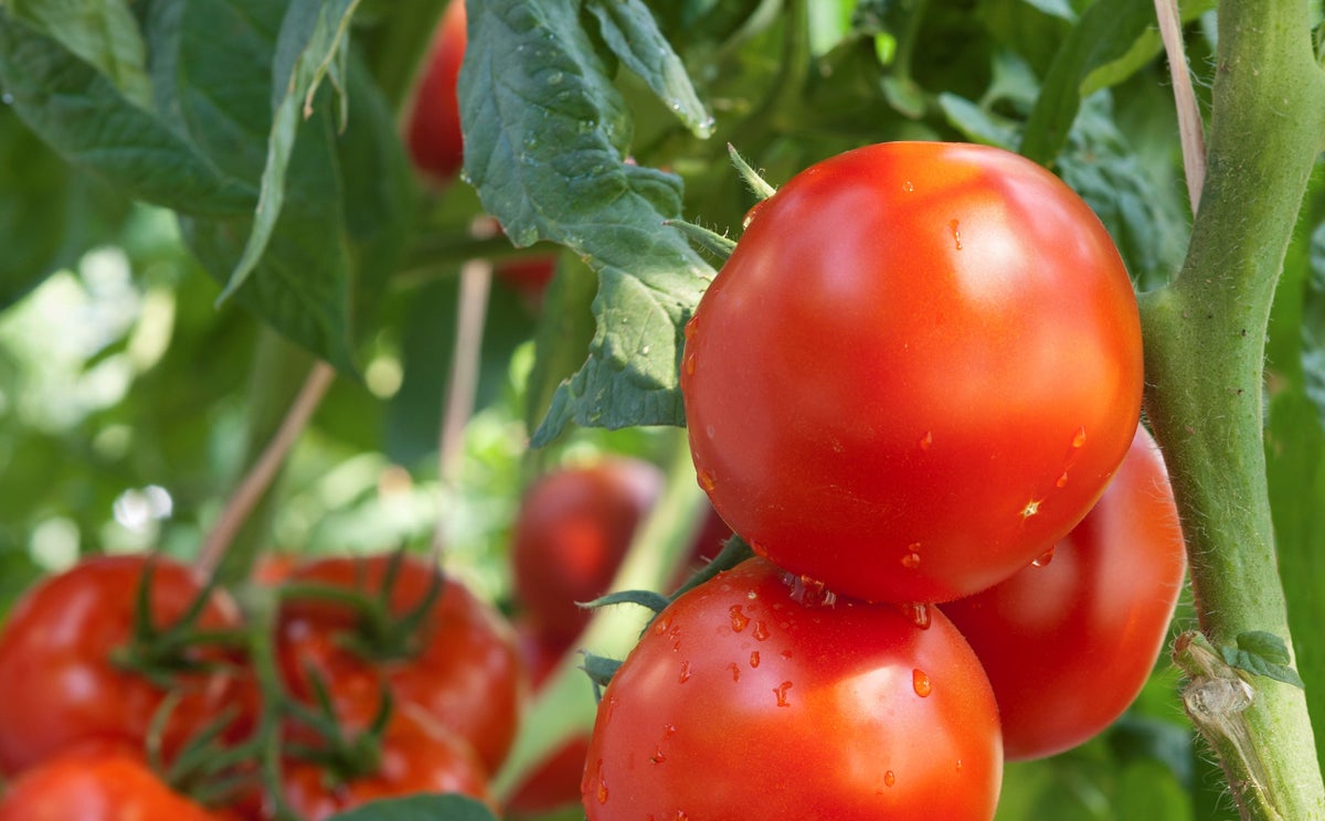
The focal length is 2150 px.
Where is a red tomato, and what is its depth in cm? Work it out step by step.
Location: (912, 370)
Opposite edges: (753, 544), (1074, 194)
Size in the image = √((1074 − 753)² + (544 − 194)²) = 475 px
True size ≈ 7.7 cm
Distance from the camera = focal length × true size ÷ size in the image = 2150 × 7.7 ÷ 475 = 34.9 cm
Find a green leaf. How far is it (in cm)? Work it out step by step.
Location: (1261, 657)
Opposite edges: (1219, 648), (1301, 678)
Size in the image = √((1301 − 1219)² + (678 − 648)²) = 87 px
True size ≈ 1.4 cm
Distance from the camera = focal length × true size ÷ size in the image = 2150 × 1.4 ÷ 87 = 34.6 cm
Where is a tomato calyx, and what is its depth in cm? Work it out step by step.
Location: (375, 614)
Opposite edges: (281, 598), (426, 621)
Size in the image = √((426 − 281)² + (621 − 598)²) = 147 px
True size ≈ 4.2 cm
Distance from the camera = focal length × true size ÷ size in the image = 2150 × 4.2 ÷ 147 = 61.4 cm
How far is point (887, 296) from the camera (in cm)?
34.3
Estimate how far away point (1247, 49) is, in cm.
36.2
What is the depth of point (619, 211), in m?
0.39
